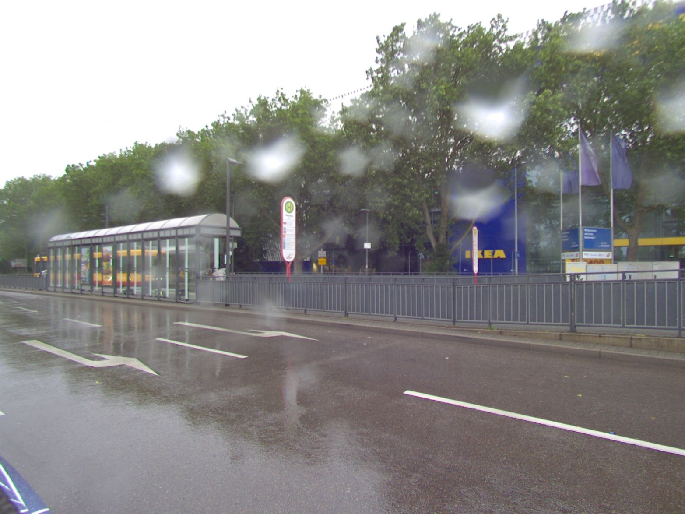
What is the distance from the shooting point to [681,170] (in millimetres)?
28142

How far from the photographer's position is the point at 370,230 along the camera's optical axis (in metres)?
44.0

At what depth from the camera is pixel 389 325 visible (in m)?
9.15

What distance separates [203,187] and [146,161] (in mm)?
22003

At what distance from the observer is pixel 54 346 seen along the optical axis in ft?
27.4

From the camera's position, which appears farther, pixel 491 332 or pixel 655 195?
pixel 655 195

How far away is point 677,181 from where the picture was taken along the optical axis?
91.8 feet

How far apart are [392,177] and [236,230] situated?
18391 mm

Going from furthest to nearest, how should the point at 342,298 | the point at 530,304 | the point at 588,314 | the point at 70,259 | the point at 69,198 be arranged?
the point at 69,198, the point at 70,259, the point at 342,298, the point at 530,304, the point at 588,314

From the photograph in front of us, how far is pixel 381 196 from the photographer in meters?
32.1

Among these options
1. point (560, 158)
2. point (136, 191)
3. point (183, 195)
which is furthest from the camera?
point (136, 191)

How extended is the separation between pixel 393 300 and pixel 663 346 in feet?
15.7

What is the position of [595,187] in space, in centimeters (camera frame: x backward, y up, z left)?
(-3494, 549, -2045)

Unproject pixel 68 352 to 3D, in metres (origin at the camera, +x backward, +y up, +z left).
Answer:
(-7.67, -1.61, 4.75)

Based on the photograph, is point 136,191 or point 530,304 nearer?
point 530,304

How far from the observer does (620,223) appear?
3283 centimetres

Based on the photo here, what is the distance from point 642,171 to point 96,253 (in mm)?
36617

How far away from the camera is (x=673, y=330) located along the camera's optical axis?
251 inches

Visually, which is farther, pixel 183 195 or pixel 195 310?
pixel 183 195

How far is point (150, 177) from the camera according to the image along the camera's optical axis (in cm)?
5262

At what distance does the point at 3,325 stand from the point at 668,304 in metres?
14.8

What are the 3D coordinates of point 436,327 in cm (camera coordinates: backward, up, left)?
(-862, -136, -187)

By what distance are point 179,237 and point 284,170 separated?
25.0 meters
